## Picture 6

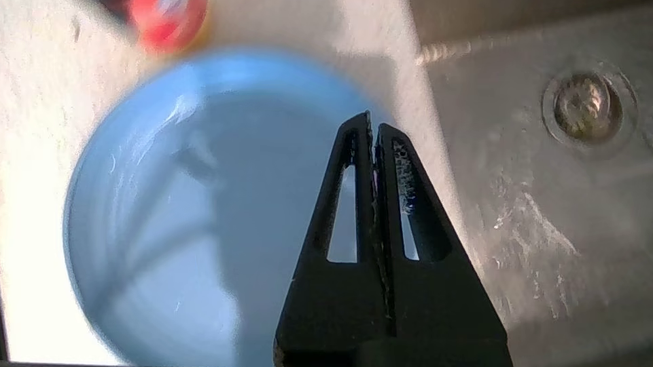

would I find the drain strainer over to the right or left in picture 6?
right
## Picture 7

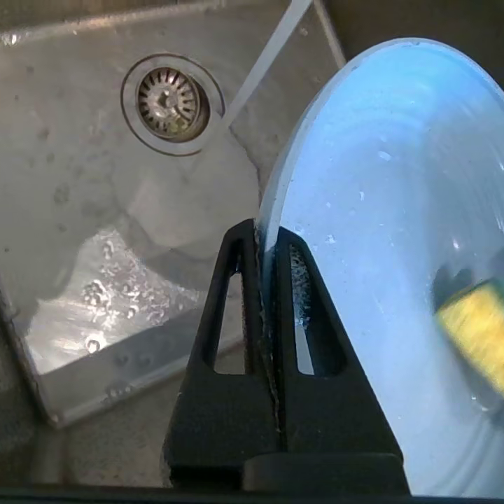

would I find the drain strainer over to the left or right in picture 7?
left
